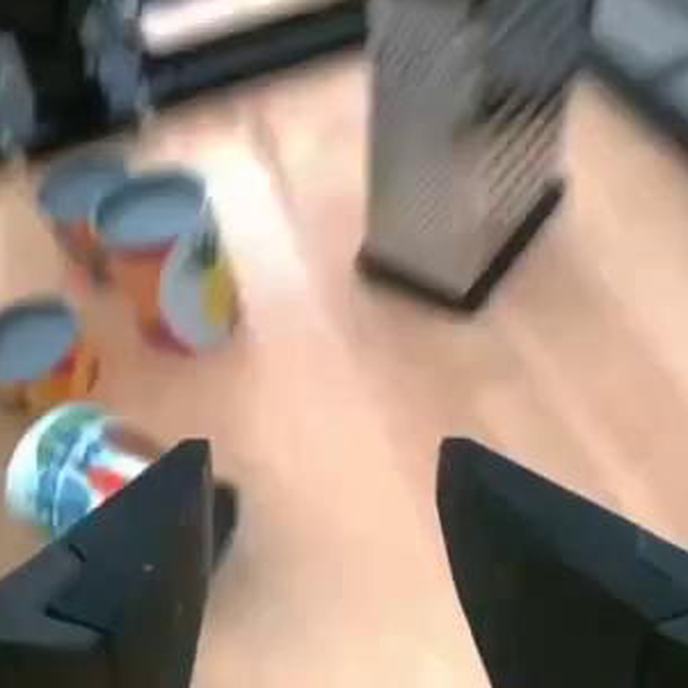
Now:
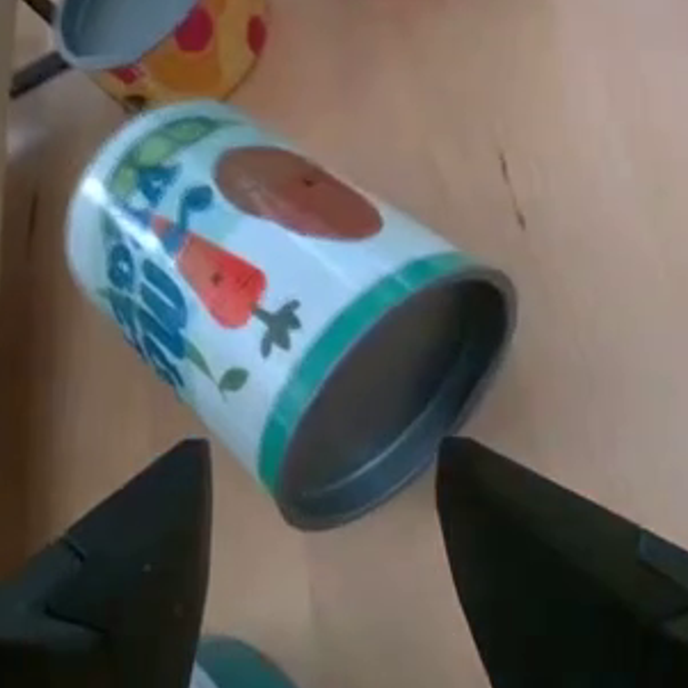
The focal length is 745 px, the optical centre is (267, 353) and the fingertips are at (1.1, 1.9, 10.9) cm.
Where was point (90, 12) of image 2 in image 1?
out of view
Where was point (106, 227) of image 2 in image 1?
[39, 460]
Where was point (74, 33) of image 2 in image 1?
out of view
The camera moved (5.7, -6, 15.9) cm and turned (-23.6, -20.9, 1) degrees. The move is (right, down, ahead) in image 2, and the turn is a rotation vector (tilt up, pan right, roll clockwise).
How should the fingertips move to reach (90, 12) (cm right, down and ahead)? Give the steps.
Match in image 1: out of view, so can't triangulate
Depth by eye ≈ 25.2 cm
Right of the camera = (x - centre x) · depth / focal length = (90 - 267) · 25.2 / 745 = -6.0 cm
Down from the camera = (y - centre y) · depth / focal length = (12 - 353) · 25.2 / 745 = -11.5 cm
Offset = (right, down, depth) - fingertips = (-6.0, -11.5, 25.2) - (1.1, 1.9, 10.9) = (-7.1, -13.4, 14.3) cm
Would closing now pinch that exact spot? no
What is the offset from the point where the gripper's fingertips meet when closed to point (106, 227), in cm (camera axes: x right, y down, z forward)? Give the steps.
Match in image 1: (39, 460)
Lens distortion: small
Without the rotation = (39, 460) rotated by (23.6, 20.9, -1) degrees = (318, 147)
Shift in x = 318 - 106 = 212 px
Pixels from centre = 318 - 267 = 51 px
Depth = (focal length · move right - pixels from centre · move ahead) / shift = (745 · 5.7 - 51 · 15.9) / 212 = (4246.5 - 810.9) / 212 = 3435.6 / 212 = 16.2 cm
Right of the camera = (x - centre x) · depth / focal length = (106 - 267) · 16.2 / 745 = -3.5 cm
Down from the camera = (y - centre y) · depth / focal length = (227 - 353) · 16.2 / 745 = -2.7 cm
Offset = (right, down, depth) - fingertips = (-3.5, -2.7, 16.2) - (1.1, 1.9, 10.9) = (-4.6, -4.6, 5.3) cm
Would closing now pinch that exact spot? no
